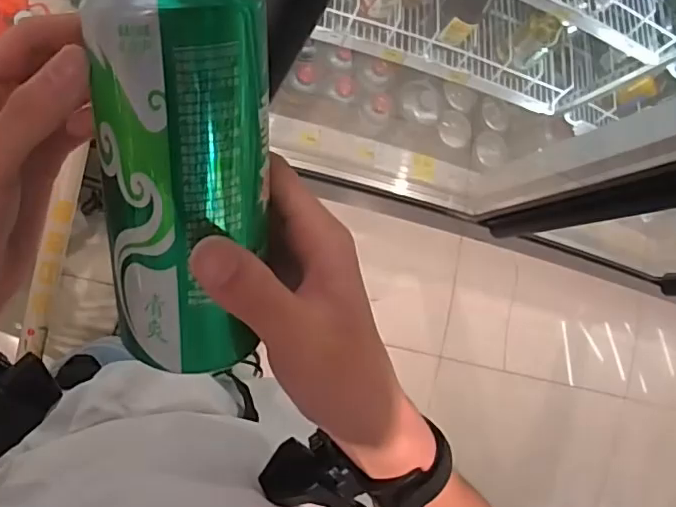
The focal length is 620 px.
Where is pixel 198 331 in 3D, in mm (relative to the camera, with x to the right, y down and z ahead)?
(-58, 33, 251)

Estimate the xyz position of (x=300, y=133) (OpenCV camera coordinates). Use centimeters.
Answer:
(-7.1, -24.5, 126.3)

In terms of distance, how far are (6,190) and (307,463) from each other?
0.21m

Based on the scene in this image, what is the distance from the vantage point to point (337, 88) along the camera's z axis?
117.7cm

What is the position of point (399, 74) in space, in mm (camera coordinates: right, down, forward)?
(140, -349, 1203)

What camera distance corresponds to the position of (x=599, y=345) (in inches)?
126.59

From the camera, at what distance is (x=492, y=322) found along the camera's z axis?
1.70m

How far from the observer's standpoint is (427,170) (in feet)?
4.23

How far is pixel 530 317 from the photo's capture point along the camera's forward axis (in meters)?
1.76

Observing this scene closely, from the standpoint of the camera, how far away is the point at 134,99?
187mm

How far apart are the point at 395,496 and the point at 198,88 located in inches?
8.67

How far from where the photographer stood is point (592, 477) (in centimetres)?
186.1

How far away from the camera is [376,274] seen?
1.61 m

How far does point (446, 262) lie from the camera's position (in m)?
1.67
